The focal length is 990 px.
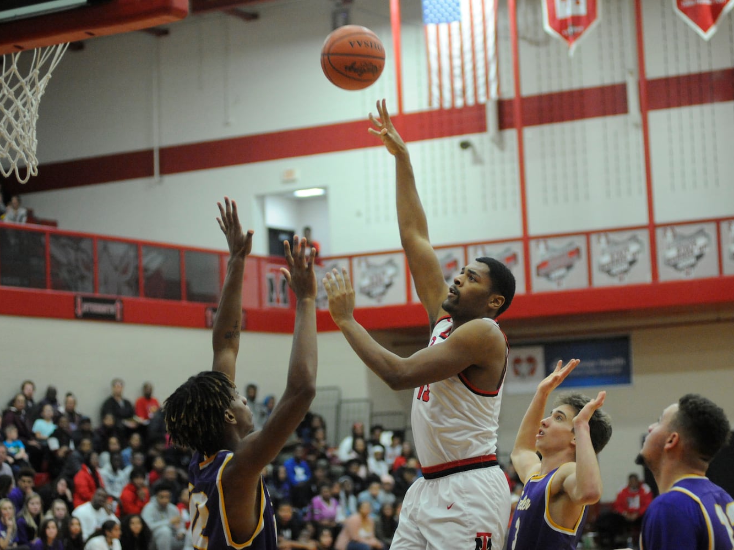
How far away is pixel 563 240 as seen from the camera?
17.9m

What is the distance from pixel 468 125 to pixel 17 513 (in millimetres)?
13054

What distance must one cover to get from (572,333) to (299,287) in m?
16.9

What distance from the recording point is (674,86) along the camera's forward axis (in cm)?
1999

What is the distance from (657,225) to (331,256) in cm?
680

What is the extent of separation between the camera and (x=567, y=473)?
14.0 feet

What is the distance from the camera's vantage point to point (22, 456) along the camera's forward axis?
496 inches

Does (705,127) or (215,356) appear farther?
(705,127)

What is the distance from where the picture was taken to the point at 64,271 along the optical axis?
16.2m

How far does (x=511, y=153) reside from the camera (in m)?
20.8

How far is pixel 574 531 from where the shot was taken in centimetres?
427

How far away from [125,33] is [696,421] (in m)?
22.7

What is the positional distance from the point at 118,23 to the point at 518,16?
53.2ft

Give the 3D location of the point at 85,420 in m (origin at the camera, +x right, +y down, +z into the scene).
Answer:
(-3.96, 2.05, 13.99)

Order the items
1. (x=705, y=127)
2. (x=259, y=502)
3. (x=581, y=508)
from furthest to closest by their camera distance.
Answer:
1. (x=705, y=127)
2. (x=581, y=508)
3. (x=259, y=502)

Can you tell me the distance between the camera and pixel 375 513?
14876mm

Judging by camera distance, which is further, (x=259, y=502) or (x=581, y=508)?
(x=581, y=508)

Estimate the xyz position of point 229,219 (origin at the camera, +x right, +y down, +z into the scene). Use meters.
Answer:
(-0.62, -0.25, 4.45)

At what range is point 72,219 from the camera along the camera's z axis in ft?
79.8

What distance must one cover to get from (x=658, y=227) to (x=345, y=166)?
7.67 meters

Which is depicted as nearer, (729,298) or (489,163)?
(729,298)

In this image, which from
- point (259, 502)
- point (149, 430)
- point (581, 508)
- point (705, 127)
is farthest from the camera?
point (705, 127)

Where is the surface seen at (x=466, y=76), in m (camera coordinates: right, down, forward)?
(2.00, -4.00, 20.08)
